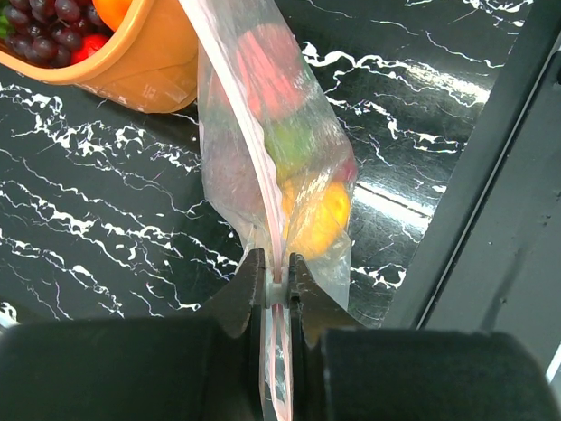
Work out how far point (115, 292) is from the camera's viewpoint.
=> approximately 44.5 centimetres
From this vantage point, how far off is point (352, 292)?
=> approximately 38.7 centimetres
Point (466, 101) and point (155, 140): which one is nearer to the camera?
=> point (466, 101)
Which has the larger distance to the camera, point (64, 107) or point (538, 33)?
=> point (64, 107)
How far is point (11, 49) from me, looking through this camera?
=> approximately 38.0 centimetres
Find the distance between point (64, 107) and point (115, 292).
=> approximately 25.6 centimetres
